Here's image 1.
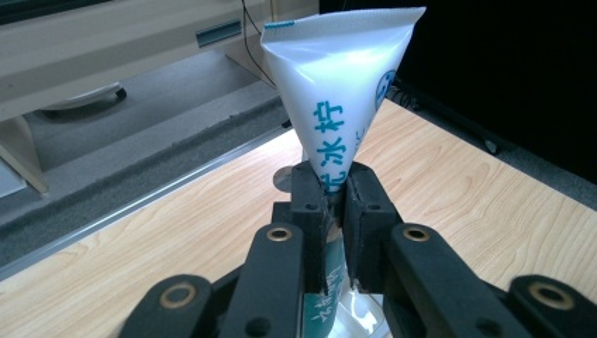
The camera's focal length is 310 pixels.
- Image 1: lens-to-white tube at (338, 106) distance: 8.0 centimeters.
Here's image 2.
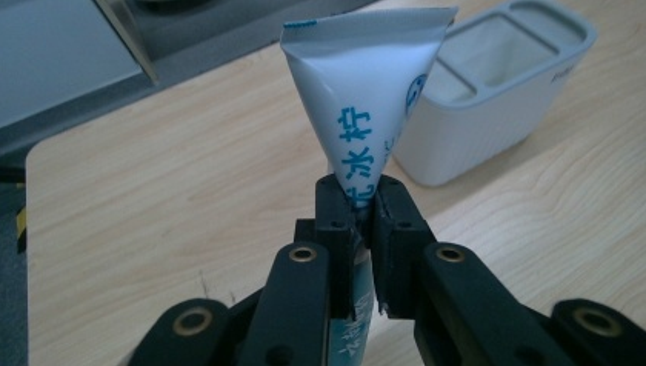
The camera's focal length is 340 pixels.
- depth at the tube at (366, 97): 7.7 centimeters.
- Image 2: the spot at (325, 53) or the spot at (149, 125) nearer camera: The spot at (325, 53).
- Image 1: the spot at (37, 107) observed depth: 105.2 centimeters.
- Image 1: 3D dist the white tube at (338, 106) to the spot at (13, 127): 169.1 centimeters.
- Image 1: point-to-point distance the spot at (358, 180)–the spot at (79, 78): 131.7 centimeters.
